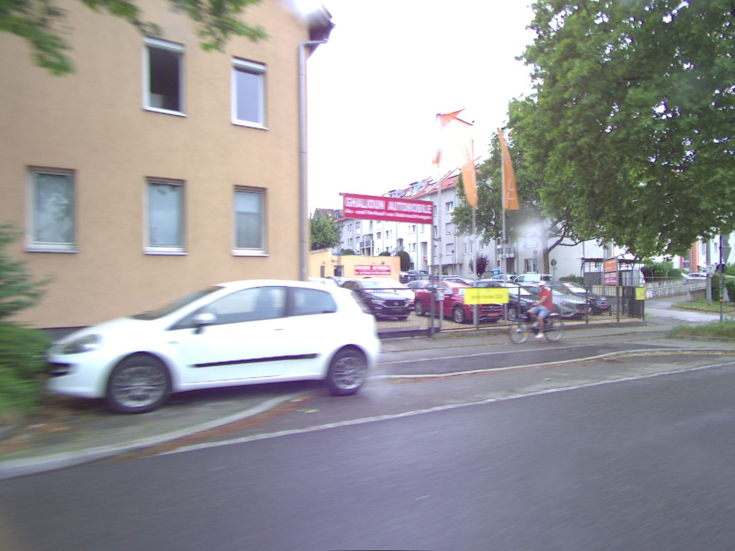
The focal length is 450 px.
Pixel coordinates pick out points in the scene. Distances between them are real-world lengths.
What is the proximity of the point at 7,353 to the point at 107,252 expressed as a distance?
17.7ft

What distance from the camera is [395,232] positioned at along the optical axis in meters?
71.3

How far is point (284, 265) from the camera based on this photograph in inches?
452

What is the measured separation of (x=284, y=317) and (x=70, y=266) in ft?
20.1

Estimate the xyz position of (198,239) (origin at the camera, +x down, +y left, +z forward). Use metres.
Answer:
(-0.79, 3.86, 10.50)

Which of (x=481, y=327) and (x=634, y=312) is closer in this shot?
(x=481, y=327)

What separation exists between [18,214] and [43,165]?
1.07m

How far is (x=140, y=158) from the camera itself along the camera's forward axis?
993cm

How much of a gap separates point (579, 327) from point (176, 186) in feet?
45.8

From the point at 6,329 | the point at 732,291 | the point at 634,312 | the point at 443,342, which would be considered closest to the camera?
the point at 6,329

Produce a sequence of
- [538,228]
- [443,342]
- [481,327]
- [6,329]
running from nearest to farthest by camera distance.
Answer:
1. [6,329]
2. [443,342]
3. [481,327]
4. [538,228]

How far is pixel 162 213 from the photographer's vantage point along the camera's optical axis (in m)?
10.5

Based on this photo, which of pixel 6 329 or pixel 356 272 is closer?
pixel 6 329

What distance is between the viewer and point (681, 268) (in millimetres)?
55126

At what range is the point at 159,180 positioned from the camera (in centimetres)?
1031

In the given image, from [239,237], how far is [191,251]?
3.95ft

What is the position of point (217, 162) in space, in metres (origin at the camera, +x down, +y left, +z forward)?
(-2.54, 3.51, 10.74)

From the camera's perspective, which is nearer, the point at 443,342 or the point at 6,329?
the point at 6,329

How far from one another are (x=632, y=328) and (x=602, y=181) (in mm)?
5239

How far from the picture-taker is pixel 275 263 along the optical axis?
447 inches

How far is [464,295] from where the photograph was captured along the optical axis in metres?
14.5

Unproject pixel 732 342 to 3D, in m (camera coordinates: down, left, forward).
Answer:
(1.57, -8.83, 10.66)

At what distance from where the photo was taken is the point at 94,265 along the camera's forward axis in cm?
955
